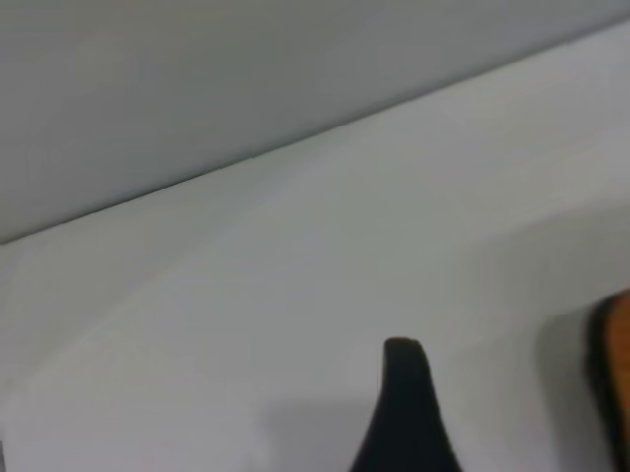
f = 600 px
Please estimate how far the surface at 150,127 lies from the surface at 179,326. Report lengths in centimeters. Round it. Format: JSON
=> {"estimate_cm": 19}
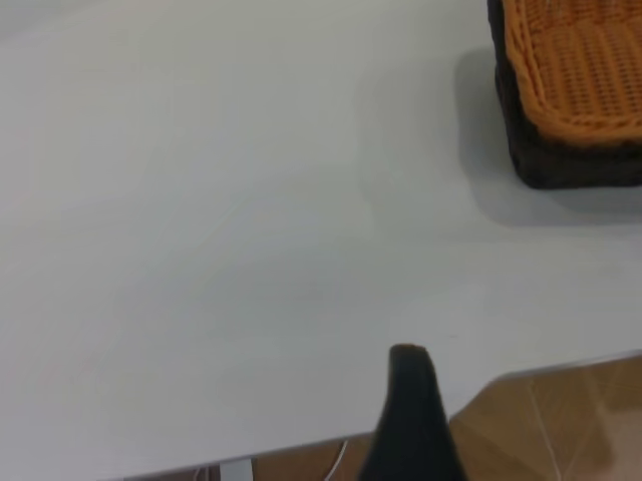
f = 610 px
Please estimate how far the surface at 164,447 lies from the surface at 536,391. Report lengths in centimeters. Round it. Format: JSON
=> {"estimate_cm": 114}
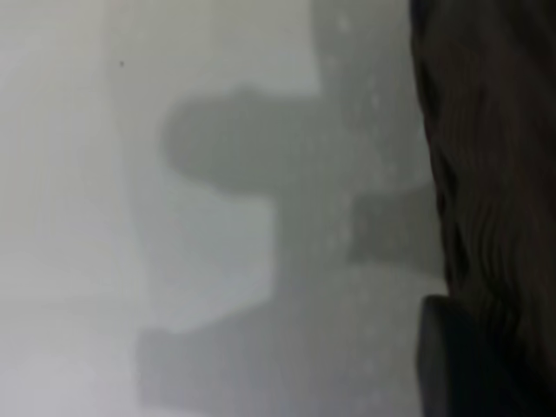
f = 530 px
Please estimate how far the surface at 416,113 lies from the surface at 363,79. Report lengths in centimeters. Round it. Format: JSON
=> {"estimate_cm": 2}
